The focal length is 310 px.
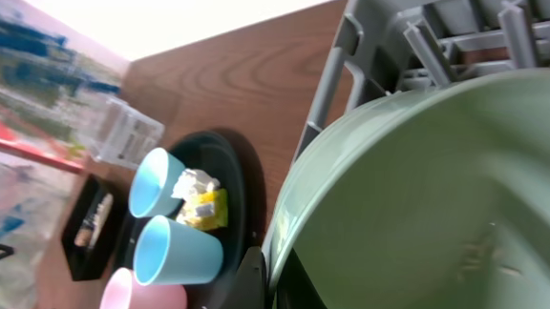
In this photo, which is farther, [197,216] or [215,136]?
[215,136]

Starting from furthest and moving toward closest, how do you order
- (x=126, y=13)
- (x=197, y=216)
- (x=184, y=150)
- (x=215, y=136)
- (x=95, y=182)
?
(x=95, y=182) → (x=126, y=13) → (x=184, y=150) → (x=215, y=136) → (x=197, y=216)

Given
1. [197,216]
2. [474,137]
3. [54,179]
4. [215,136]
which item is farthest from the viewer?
[54,179]

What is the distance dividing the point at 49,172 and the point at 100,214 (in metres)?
0.449

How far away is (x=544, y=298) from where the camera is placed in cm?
12.2

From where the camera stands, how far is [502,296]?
13.2 centimetres

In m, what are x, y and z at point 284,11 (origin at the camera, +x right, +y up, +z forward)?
(0.014, 0.227, 0.494)

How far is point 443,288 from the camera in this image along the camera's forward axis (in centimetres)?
14.6

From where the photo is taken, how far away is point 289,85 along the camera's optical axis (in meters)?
0.427

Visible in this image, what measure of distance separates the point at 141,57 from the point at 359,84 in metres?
0.979

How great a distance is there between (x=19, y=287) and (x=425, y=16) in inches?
53.90

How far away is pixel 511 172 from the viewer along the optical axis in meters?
0.127

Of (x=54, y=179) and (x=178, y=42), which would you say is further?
(x=54, y=179)

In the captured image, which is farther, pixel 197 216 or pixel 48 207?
pixel 48 207

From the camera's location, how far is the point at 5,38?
2.946 ft

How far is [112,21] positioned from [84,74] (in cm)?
31.4

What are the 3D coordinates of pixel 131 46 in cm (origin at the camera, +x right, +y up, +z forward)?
(-45.2, 34.1, 96.7)

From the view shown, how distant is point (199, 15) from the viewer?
611mm

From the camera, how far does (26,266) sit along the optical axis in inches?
40.32

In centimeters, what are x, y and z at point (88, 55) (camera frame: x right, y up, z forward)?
(-63.3, 33.5, 103.8)

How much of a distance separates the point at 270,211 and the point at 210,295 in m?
0.130

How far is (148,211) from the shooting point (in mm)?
477

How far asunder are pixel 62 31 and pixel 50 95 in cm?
21.0
